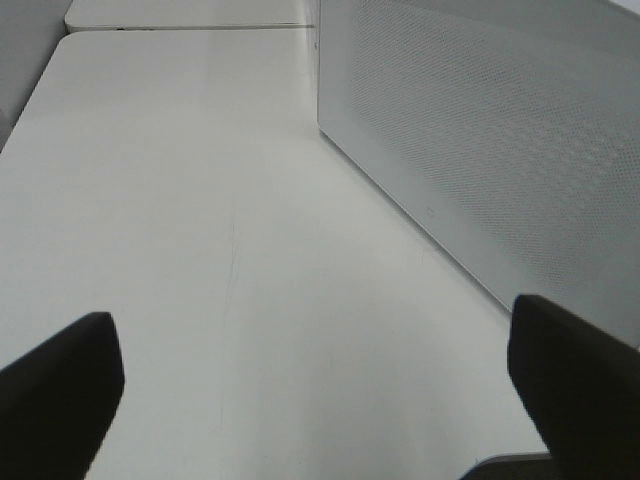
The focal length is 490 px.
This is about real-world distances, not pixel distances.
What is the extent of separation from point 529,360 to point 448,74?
0.890 feet

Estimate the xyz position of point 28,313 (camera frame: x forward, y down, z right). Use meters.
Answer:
(0.396, 0.076, -0.230)

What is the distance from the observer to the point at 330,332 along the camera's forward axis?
384 mm

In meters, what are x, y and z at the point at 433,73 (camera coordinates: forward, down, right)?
(0.358, -0.104, 0.083)

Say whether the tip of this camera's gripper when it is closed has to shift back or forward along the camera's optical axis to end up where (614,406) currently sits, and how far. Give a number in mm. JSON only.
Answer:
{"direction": "back", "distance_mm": 36}

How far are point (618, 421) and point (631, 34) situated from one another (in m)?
0.21

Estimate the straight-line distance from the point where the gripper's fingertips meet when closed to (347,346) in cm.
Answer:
26.5

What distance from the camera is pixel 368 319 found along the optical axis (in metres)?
0.39

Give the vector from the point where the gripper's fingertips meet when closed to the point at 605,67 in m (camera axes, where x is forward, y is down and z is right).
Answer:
(0.129, -0.107, 0.144)

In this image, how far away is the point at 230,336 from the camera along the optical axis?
383 millimetres

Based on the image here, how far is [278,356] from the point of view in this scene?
14.62 inches

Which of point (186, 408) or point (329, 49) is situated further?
point (329, 49)

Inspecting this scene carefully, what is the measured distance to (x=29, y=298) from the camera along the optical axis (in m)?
0.41

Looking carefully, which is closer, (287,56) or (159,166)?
(159,166)

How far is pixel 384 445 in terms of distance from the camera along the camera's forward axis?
33.0cm

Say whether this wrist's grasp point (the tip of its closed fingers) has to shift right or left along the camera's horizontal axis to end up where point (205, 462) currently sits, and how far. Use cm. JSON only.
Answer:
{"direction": "left", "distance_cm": 7.3}

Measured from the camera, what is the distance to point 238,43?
665 mm

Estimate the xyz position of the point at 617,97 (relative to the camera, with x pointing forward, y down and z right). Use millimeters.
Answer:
(251, -61, 151)

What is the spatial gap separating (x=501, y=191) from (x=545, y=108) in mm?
73

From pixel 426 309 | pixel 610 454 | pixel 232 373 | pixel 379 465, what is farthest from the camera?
pixel 426 309

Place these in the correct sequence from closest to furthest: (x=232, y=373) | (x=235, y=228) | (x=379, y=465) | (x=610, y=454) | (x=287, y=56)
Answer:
(x=610, y=454) < (x=379, y=465) < (x=232, y=373) < (x=235, y=228) < (x=287, y=56)

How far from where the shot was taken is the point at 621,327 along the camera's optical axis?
0.30m

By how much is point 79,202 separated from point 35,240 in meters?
0.05

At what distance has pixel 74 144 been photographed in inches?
20.91

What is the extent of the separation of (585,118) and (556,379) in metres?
0.21

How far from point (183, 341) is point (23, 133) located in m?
0.33

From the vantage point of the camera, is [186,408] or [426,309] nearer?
[186,408]
